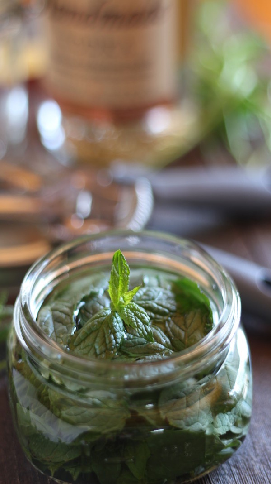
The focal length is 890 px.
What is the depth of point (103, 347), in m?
0.315
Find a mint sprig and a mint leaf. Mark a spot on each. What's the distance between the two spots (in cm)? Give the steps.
Mint sprig: pixel (113, 317), depth ≈ 32.3 cm
Mint leaf: pixel (118, 278), depth ≈ 33.2 cm
Offset in the image plane ≈ 1.4 cm
Depth offset = 33.2 - 32.3 = 0.9 cm
Total distance = √(offset in the image plane² + depth offset²) = √(1.4² + 0.9²) = 1.7 cm
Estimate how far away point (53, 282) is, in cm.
36.2
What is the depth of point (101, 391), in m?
0.300
